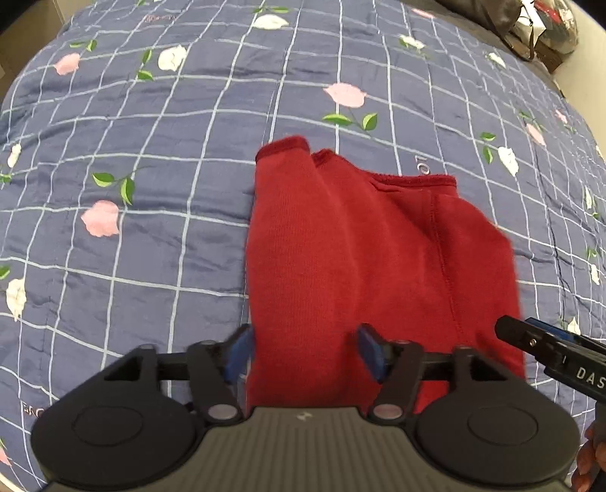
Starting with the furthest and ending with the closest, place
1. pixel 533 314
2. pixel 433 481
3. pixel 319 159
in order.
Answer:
1. pixel 533 314
2. pixel 319 159
3. pixel 433 481

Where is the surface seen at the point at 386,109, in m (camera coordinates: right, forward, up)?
(0.100, 0.299, 0.188)

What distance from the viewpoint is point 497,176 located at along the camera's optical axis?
0.30 m

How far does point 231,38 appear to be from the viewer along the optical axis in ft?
0.95

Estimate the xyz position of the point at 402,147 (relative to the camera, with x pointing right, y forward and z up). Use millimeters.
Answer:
(110, 290, 132)

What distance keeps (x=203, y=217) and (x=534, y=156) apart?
504 millimetres

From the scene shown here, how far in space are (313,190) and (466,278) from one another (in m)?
0.14

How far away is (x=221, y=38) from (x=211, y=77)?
84 millimetres

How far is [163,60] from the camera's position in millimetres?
269

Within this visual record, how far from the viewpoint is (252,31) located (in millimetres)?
298

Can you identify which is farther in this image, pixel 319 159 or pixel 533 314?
pixel 533 314

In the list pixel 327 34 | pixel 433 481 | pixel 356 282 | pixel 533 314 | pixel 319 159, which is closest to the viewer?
pixel 433 481

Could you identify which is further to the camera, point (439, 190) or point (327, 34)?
point (327, 34)

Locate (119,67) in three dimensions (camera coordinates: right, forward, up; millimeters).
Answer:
(-266, 260, 279)

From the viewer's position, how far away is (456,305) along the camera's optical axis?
7.74 inches

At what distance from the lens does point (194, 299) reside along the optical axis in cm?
21.9

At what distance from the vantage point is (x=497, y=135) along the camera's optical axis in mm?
320

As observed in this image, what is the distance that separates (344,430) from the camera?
0.178 ft

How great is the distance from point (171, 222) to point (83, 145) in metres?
0.18

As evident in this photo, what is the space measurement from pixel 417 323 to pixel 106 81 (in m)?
0.47

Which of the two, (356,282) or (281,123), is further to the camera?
(281,123)

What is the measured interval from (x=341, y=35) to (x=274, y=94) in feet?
0.57

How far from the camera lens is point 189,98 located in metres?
0.27
